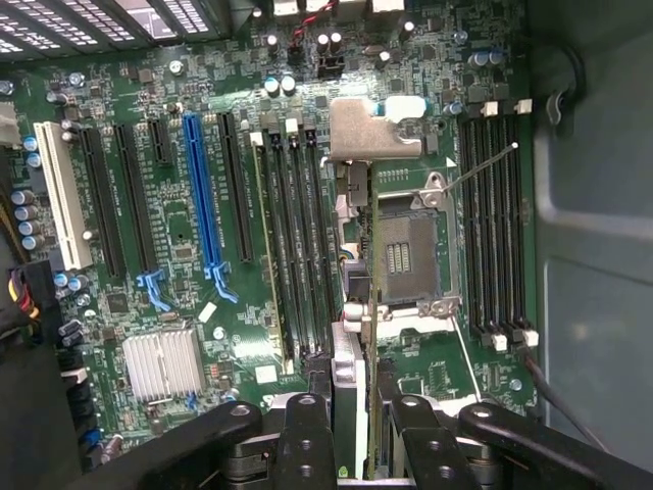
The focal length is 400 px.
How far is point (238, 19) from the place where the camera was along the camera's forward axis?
0.760ft

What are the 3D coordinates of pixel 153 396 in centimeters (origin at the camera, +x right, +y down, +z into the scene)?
(-11.0, 9.3, 25.5)

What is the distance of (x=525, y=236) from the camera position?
26.0cm

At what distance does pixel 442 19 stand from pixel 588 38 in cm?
7.9

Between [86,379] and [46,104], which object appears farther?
[86,379]

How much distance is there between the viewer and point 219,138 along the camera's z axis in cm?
24.1

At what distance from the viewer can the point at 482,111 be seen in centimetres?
23.3

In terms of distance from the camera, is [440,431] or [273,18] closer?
[440,431]

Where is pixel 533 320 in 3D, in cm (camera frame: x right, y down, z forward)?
(14.0, 4.7, 26.9)

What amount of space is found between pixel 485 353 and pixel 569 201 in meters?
0.112

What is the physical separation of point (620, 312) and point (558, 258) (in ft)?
0.173

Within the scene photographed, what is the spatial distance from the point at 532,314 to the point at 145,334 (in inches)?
10.08

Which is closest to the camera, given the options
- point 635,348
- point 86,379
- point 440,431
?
point 440,431

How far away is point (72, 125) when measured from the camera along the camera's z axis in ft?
0.755

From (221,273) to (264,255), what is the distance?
0.094 ft

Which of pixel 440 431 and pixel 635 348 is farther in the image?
pixel 635 348

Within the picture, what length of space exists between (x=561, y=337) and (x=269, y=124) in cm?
22.0

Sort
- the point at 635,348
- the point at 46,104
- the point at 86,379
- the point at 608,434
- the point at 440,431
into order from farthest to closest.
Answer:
the point at 86,379 → the point at 46,104 → the point at 608,434 → the point at 635,348 → the point at 440,431

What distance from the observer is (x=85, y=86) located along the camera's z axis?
0.235 m

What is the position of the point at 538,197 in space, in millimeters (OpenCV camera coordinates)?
(136, -34, 256)

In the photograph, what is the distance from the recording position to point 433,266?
0.258 meters

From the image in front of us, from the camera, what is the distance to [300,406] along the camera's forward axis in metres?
0.106

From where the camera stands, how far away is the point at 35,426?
21.4 centimetres
